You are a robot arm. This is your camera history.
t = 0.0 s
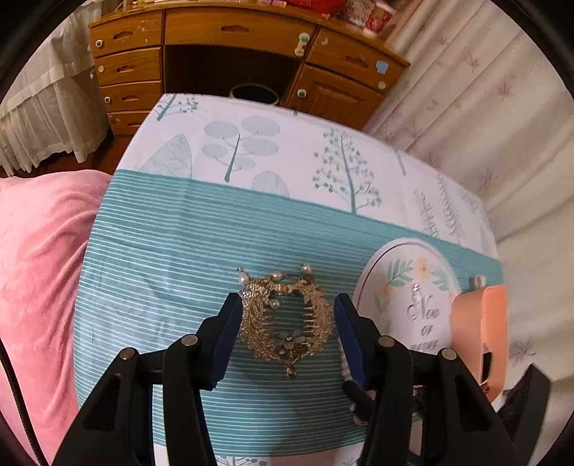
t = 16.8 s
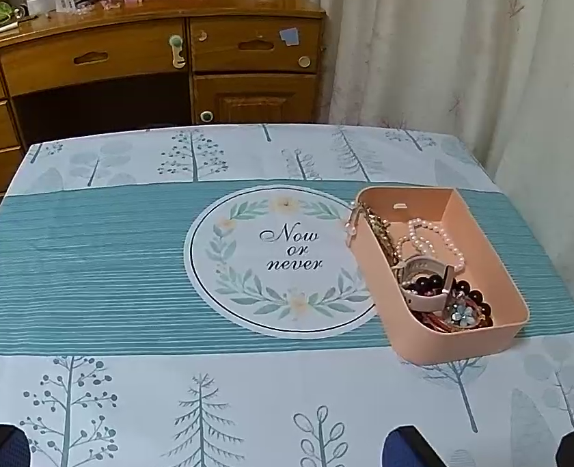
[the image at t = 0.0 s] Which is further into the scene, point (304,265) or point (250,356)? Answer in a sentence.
Point (304,265) is deeper.
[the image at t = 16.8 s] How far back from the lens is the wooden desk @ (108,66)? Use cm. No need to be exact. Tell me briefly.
Depth: 95 cm.
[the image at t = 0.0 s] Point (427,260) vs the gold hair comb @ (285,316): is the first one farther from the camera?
Yes.
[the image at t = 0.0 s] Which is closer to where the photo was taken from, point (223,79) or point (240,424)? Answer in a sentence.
Point (240,424) is the nearer one.
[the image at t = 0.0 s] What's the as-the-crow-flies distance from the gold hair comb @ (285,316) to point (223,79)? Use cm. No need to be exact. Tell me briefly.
Around 118 cm, point to point.
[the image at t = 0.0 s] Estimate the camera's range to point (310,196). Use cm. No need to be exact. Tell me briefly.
Roughly 21 cm from the viewpoint.
